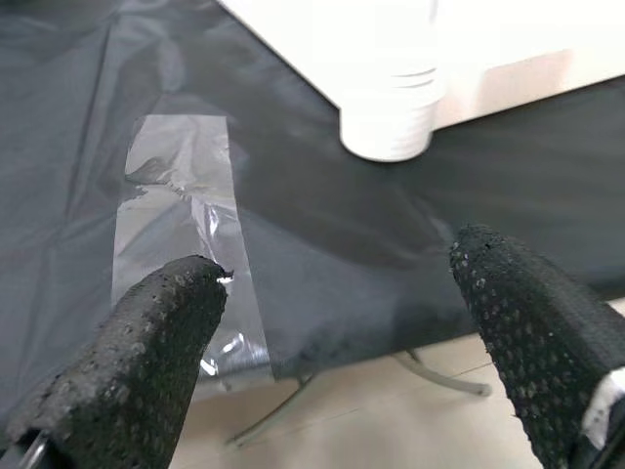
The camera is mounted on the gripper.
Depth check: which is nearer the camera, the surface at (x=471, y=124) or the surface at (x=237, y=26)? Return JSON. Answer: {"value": "surface at (x=471, y=124)"}
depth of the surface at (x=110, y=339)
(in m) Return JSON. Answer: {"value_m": 0.062}
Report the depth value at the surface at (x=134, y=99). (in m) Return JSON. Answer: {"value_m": 0.291}
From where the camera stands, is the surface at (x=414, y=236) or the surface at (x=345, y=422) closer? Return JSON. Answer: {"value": "surface at (x=414, y=236)"}
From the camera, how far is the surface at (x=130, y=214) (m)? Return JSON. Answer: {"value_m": 0.217}
